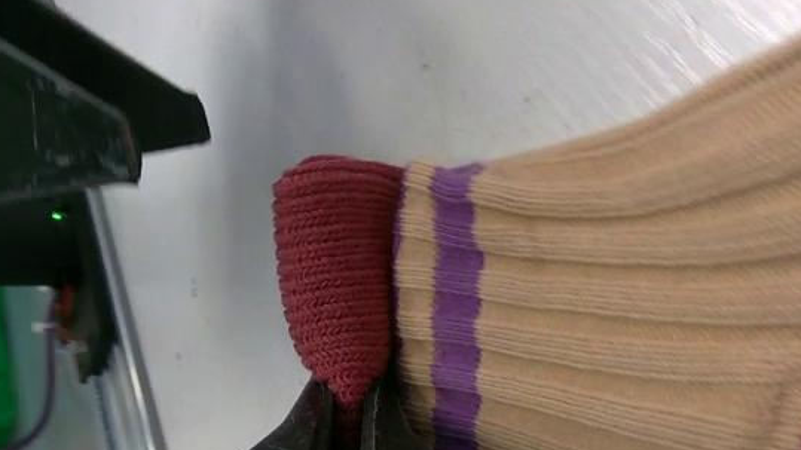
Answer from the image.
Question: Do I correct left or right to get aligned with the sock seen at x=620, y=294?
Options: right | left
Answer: right

